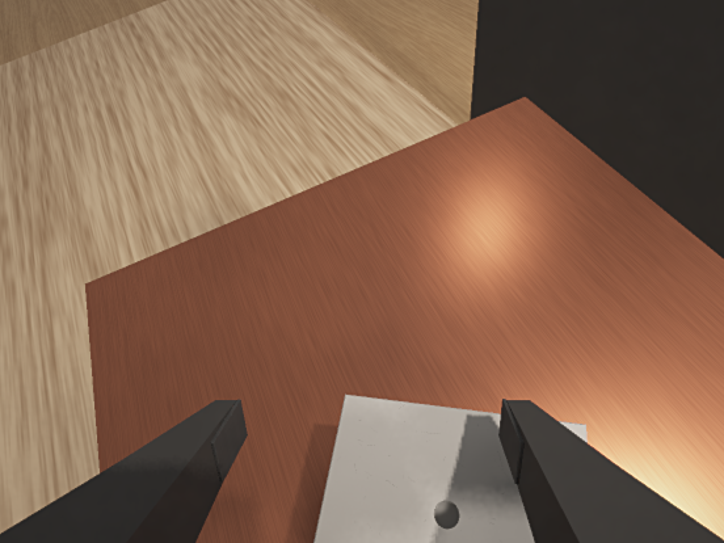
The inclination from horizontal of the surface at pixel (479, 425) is 0°.
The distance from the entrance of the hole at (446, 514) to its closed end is 0.2 inches.
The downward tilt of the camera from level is 53°.
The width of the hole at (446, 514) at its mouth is 0.3 inches.
